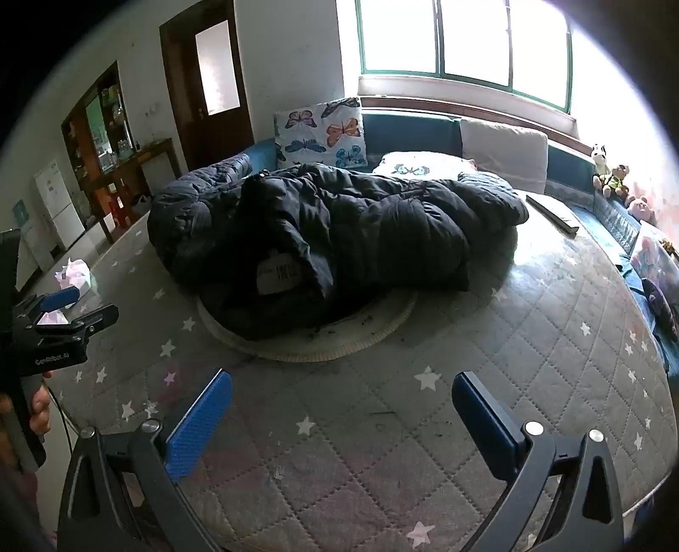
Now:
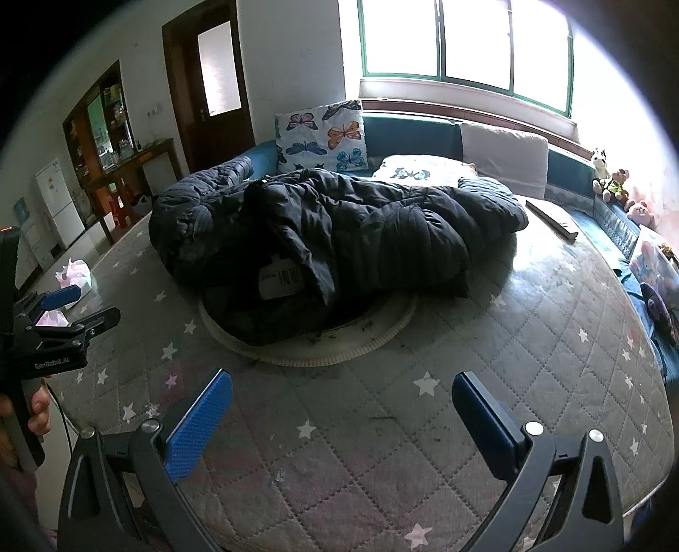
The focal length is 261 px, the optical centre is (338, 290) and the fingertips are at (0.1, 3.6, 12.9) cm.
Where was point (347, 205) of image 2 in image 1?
[345, 198]
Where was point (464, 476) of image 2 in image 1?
[467, 473]
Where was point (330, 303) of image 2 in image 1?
[328, 296]
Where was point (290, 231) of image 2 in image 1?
[287, 224]
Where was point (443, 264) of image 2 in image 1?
[443, 257]
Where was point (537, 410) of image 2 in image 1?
[541, 405]
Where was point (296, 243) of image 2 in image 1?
[293, 236]
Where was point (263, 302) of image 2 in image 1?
[261, 298]
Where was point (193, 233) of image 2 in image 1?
[191, 230]
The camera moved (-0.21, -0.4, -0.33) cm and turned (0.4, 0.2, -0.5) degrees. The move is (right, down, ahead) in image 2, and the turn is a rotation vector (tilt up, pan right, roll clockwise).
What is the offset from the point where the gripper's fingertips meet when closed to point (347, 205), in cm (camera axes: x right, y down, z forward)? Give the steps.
Match in image 1: (345, 198)
Lens distortion: small
Without the rotation = (345, 198) rotated by (-0.4, -0.2, 0.5) degrees = (345, 200)
Parallax in y = 200 - 205 = -5 px, too small to triangulate
Estimated depth ~ 26.5 cm
Right of the camera ~ 0.9 cm
Down from the camera ~ -9.1 cm
From the fingertips = (right, down, depth) - fingertips = (0.9, -9.1, 26.5) - (0.1, 3.6, 12.9) = (0.8, -12.7, 13.6) cm
Is that point where the fingertips would close? no
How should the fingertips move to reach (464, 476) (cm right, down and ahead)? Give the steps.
Match in image 1: (467, 473)
Lens distortion: too large to triangulate
Estimated depth ~ 14.7 cm
Right of the camera ~ 9.9 cm
Down from the camera ~ 14.6 cm
From the fingertips = (right, down, depth) - fingertips = (9.9, 14.6, 14.7) - (0.1, 3.6, 12.9) = (9.8, 11.0, 1.8) cm
Is that point where the fingertips would close? no
